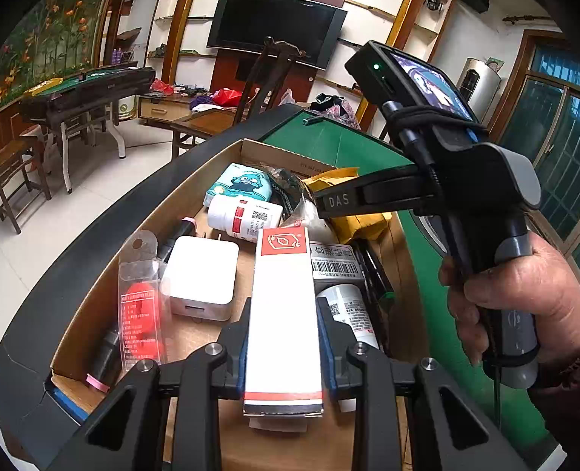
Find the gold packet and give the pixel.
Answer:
(359, 220)

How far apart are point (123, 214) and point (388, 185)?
213 millimetres

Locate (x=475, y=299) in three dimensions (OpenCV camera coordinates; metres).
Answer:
(0.096, 0.031, 0.087)

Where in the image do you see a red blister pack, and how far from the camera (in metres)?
[140,307], 0.097 metres

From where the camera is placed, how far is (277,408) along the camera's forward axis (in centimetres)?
6.4

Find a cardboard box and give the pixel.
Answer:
(80, 315)

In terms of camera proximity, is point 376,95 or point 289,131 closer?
point 376,95

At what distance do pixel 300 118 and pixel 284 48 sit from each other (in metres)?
0.549

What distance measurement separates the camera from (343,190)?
124 mm

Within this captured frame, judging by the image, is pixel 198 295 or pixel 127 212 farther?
pixel 127 212

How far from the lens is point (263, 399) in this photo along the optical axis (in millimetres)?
66

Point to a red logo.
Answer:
(283, 240)

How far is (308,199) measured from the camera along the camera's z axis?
19.3 cm

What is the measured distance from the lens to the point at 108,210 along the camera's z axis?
0.171 meters

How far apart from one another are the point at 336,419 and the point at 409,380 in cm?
7.9

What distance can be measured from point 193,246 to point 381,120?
2350 mm

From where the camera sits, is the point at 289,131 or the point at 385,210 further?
the point at 289,131

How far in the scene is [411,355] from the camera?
13.2 centimetres

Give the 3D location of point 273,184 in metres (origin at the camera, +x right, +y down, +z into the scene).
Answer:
(-0.018, -0.053, 0.237)

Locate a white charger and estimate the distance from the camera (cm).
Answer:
(201, 277), 12.9 cm

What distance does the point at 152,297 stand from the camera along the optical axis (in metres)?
0.101

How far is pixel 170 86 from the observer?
1881 mm
